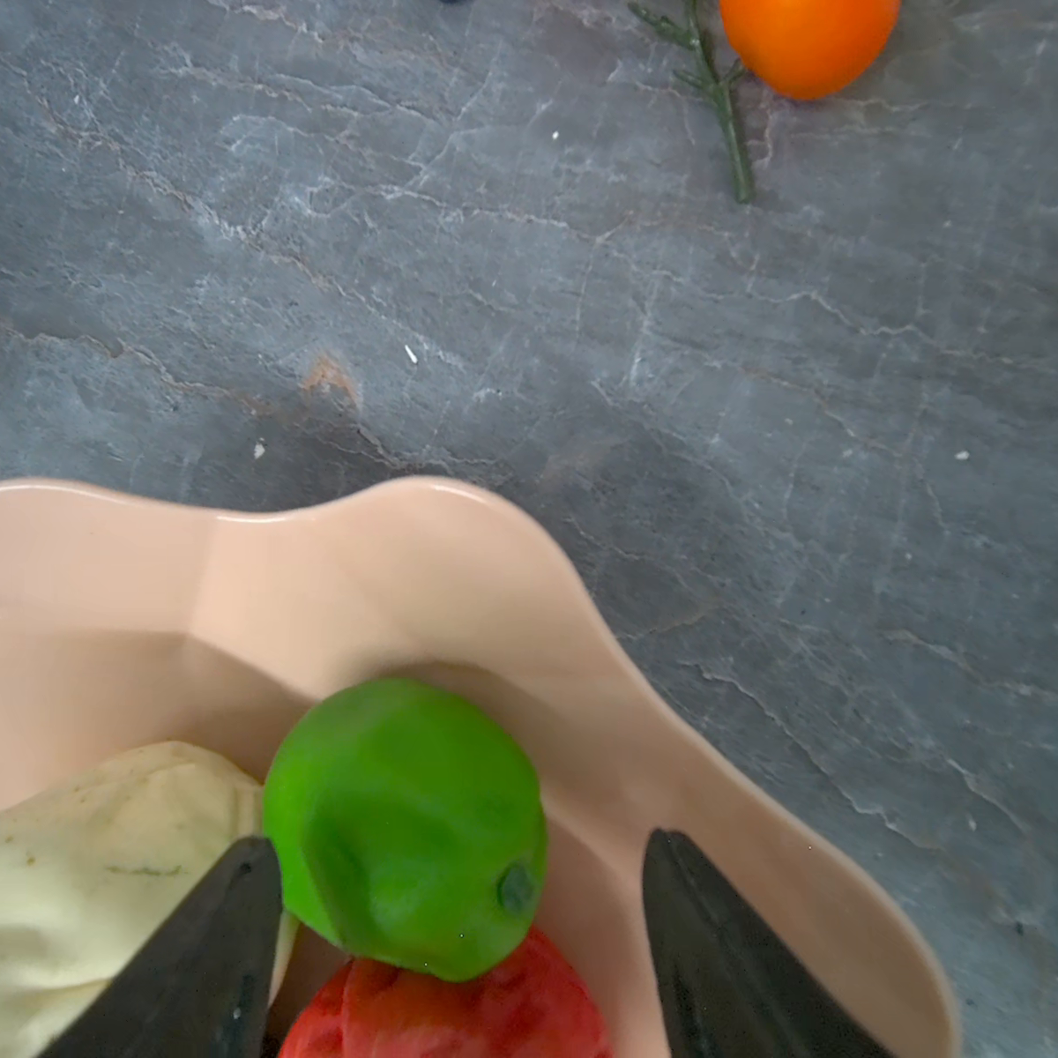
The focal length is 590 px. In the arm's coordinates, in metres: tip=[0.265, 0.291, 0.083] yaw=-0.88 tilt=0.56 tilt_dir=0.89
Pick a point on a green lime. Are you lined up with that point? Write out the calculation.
Green lime: pixel (405, 825)
Spot straight below the gripper: (453, 852)
Error right in the image ≈ -0.007 m
Error up in the image ≈ 0.004 m
Image right, in the arm's axes = (cos(yaw), sin(yaw)) = (cos(-0.88), sin(-0.88)) = (0.637, -0.771)
Image up, in the arm's axes = (-sin(yaw), cos(yaw)) = (0.771, 0.637)
Move = error right · image right + error up · image up = -0.007 · (0.637, -0.771) + 0.004 · (0.771, 0.637) = (-0.001, 0.008) m
Target = tip + move = (0.265, 0.291) + (-0.001, 0.008) = (0.264, 0.299) m
Distance to move = √((-0.001)² + 0.008²) = 0.008 m
Lined up (within 0.02 m)? 0.008 < 0.02, so yes
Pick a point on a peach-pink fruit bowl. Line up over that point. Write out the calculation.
Peach-pink fruit bowl: pixel (90, 587)
Spot straight below the gripper: (453, 852)
Error right in the image ≈ -0.082 m
Error up in the image ≈ 0.041 m
Image right, in the arm's axes = (cos(yaw), sin(yaw)) = (cos(-0.88), sin(-0.88)) = (0.637, -0.771)
Image up, in the arm's axes = (-sin(yaw), cos(yaw)) = (0.771, 0.637)
Move = error right · image right + error up · image up = -0.082 · (0.637, -0.771) + 0.041 · (0.771, 0.637) = (-0.021, 0.089) m
Target = tip + move = (0.265, 0.291) + (-0.021, 0.089) = (0.244, 0.380) m
Distance to move = √((-0.021)² + 0.089²) = 0.091 m
Lined up before moving (within 0.02 m)? 0.091 ≥ 0.02, so no
